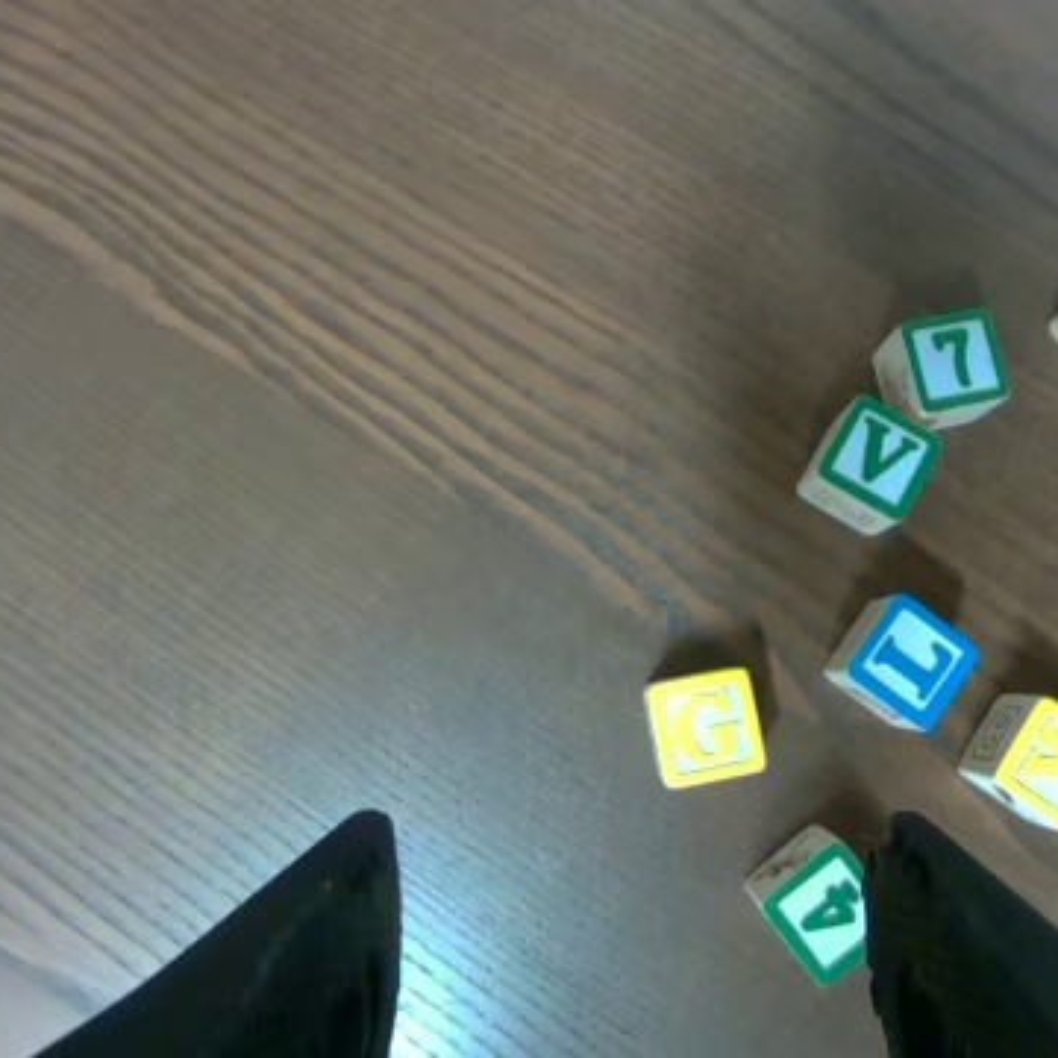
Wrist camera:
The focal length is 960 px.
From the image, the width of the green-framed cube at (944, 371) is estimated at 3.7 cm.
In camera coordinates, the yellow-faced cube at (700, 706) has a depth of 27.6 cm.
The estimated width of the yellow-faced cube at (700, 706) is 3.1 cm.
